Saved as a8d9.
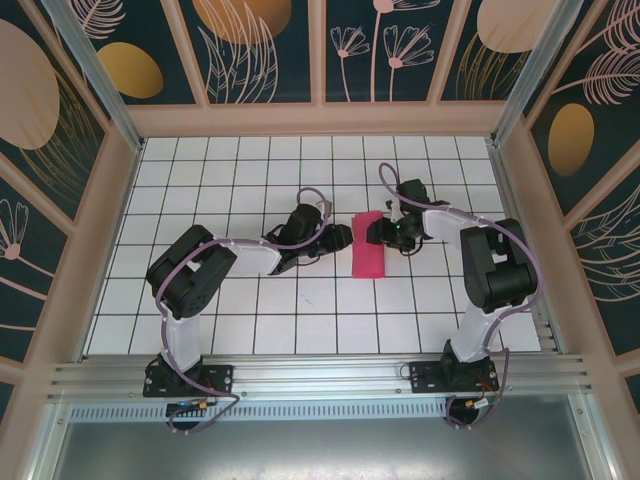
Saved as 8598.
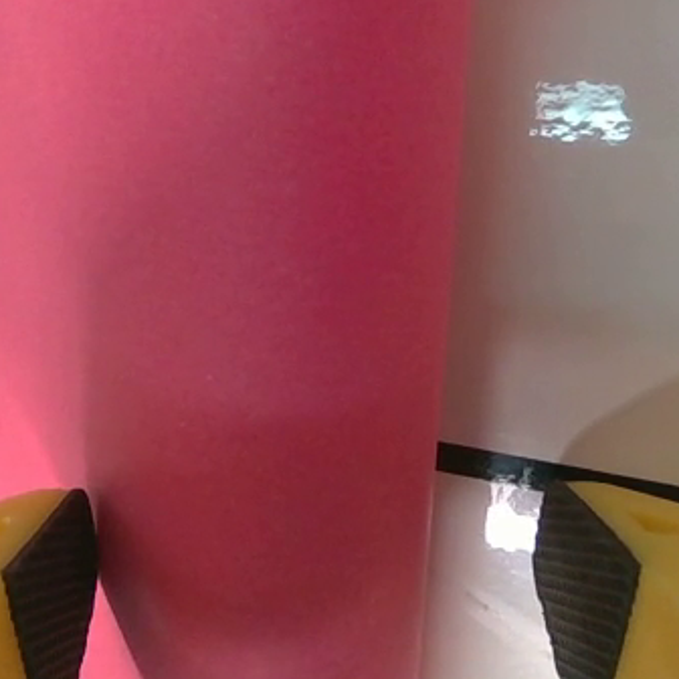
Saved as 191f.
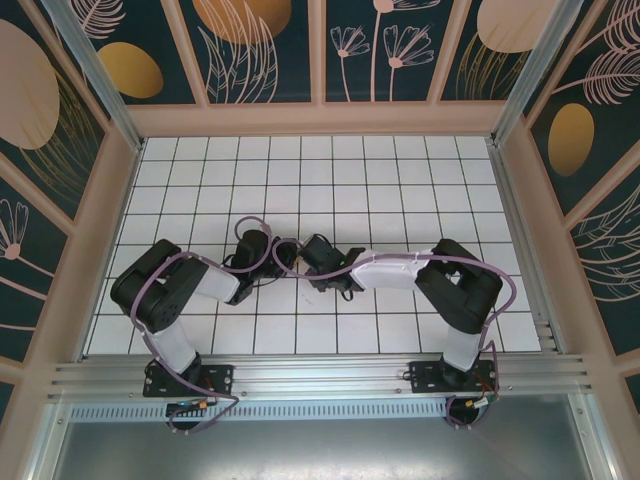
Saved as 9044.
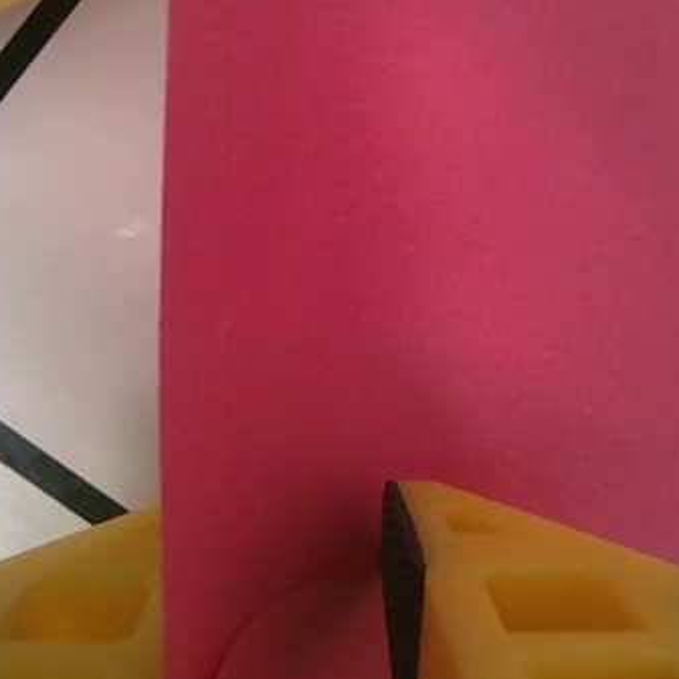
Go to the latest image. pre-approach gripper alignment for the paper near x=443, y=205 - right by 16 millimetres, up by 31 millimetres
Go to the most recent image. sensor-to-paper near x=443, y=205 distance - 99 millimetres
